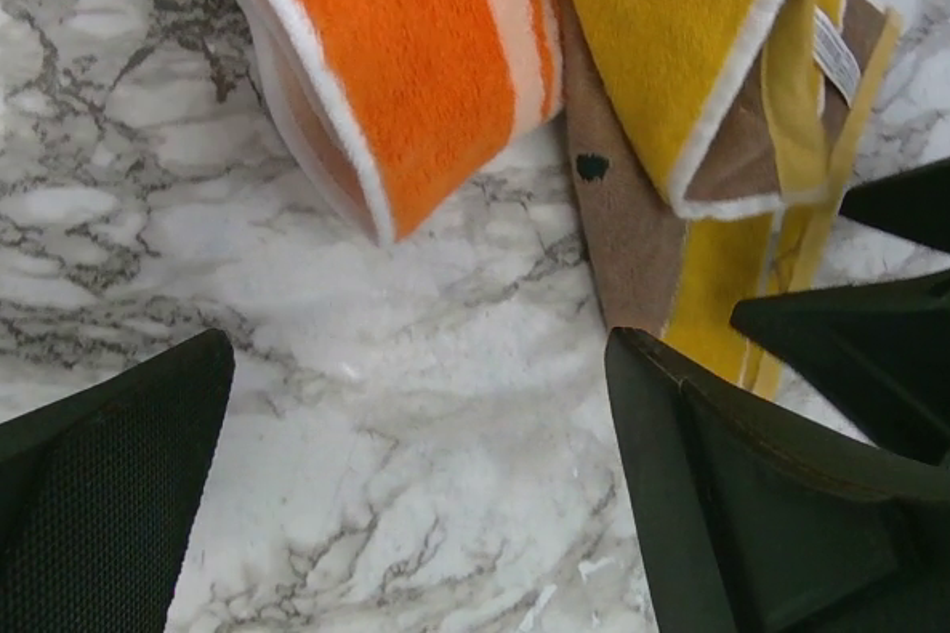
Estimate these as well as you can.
Depth-wise, along the approach, the white care label at (833, 56) lies in front of the fingers by 161 millimeters.
To line the gripper up with the white care label at (833, 56), it needs to move 166 millimeters right.
